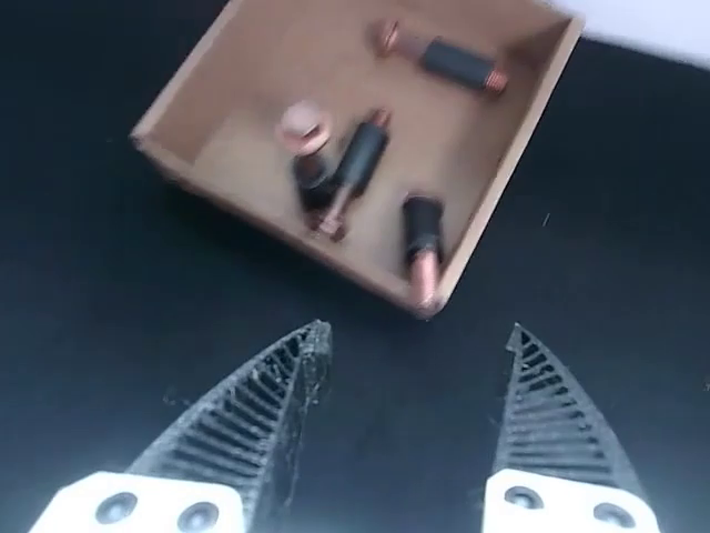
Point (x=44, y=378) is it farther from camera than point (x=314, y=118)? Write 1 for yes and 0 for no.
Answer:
1
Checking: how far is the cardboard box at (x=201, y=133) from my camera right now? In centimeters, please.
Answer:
25.5 cm.
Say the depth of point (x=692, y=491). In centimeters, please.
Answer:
21.9 cm.
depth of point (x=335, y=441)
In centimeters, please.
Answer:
22.6 cm.
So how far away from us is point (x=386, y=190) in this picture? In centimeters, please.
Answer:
25.6 cm.
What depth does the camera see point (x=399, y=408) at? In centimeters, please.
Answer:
23.0 cm.
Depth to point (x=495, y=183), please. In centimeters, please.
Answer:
21.6 cm.
